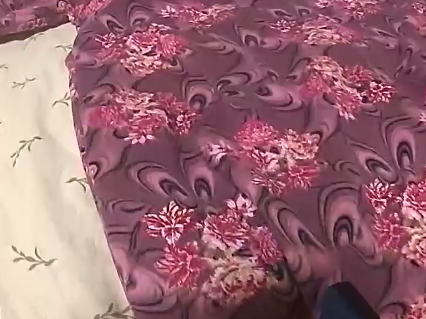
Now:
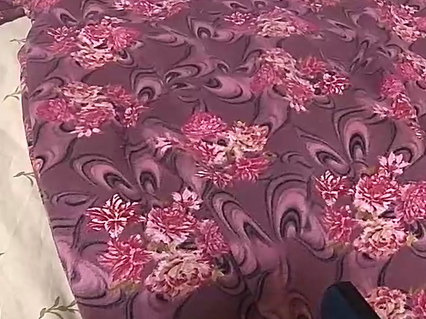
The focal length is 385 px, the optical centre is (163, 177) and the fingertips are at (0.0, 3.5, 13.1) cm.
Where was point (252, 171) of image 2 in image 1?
[305, 179]
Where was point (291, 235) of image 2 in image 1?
[344, 242]
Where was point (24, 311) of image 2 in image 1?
[76, 317]
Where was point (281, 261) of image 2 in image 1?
[335, 268]
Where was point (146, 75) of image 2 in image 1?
[197, 83]
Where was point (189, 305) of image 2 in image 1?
[244, 312]
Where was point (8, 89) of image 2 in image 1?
[56, 95]
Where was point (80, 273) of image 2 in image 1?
[136, 280]
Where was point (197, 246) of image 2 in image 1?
[252, 253]
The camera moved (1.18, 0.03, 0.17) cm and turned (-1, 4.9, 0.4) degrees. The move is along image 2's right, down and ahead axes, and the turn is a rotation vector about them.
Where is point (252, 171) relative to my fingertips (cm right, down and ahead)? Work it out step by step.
Match in image 1: (305, 179)
Lens distortion: too large to triangulate
Depth by eye ≈ 20.6 cm
Right of the camera = (x - centre x) × depth / focal length = (252 - 163) × 20.6 / 385 = 4.8 cm
Down from the camera = (y - centre y) × depth / focal length = (171 - 177) × 20.6 / 385 = -0.3 cm
From the fingertips = (right, down, depth) - fingertips = (4.8, -0.3, 20.6) - (0.0, 3.5, 13.1) = (4.8, -3.8, 7.5) cm
Between the fingers? no
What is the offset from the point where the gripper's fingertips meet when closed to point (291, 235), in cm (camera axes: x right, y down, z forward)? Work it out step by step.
Match in image 1: (344, 242)
Lens distortion: too large to triangulate
Depth by eye ≈ 18.7 cm
Right of the camera ≈ 6.6 cm
Down from the camera ≈ 3.0 cm
From the fingertips = (right, down, depth) - fingertips = (6.6, 3.0, 18.7) - (0.0, 3.5, 13.1) = (6.6, -0.5, 5.6) cm
Between the fingers? no
